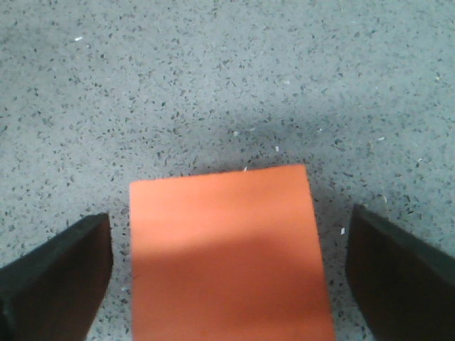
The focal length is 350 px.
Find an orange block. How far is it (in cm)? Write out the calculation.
Pixel: (228, 268)
Edges: (132, 256), (321, 253)
Size in the image = √((321 − 132)² + (256 − 253)²) = 189 px
Physical size ≈ 5.9 cm
Distance = focal length × physical size ÷ size in the image = 350 × 5.9 ÷ 189 = 10.9 cm
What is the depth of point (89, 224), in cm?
9.4
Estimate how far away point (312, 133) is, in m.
0.188
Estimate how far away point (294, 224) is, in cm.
11.3
